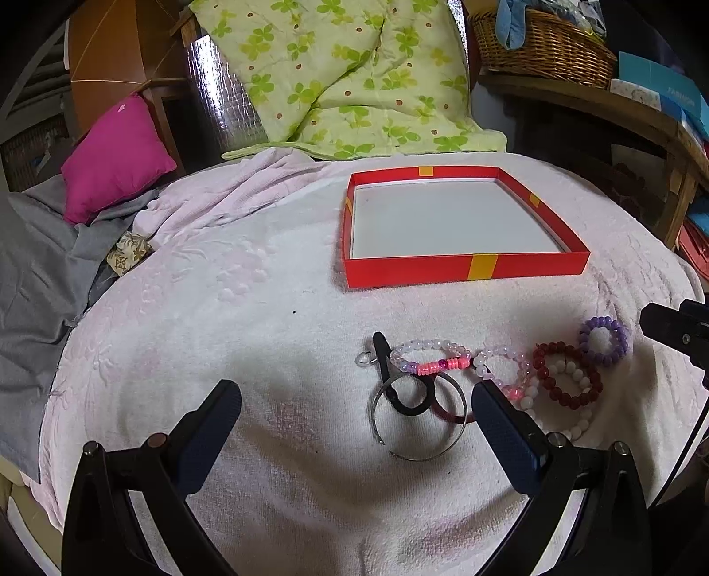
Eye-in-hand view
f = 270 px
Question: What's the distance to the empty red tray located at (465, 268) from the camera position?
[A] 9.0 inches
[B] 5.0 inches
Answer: [A] 9.0 inches

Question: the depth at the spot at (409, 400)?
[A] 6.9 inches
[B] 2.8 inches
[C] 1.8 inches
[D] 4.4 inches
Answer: [A] 6.9 inches

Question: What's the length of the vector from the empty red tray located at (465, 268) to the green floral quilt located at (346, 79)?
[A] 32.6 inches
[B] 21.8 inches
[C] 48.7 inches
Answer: [A] 32.6 inches

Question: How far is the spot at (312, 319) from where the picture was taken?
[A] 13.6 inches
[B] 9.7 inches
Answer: [B] 9.7 inches

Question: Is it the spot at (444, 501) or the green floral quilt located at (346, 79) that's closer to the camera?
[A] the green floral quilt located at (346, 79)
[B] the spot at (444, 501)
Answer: [B] the spot at (444, 501)

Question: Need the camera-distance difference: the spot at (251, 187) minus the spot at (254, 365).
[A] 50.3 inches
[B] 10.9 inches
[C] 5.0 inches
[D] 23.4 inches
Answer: [B] 10.9 inches

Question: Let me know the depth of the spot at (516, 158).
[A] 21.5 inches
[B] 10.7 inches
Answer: [A] 21.5 inches

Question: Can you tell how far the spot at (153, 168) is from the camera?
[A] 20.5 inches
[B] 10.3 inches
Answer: [A] 20.5 inches

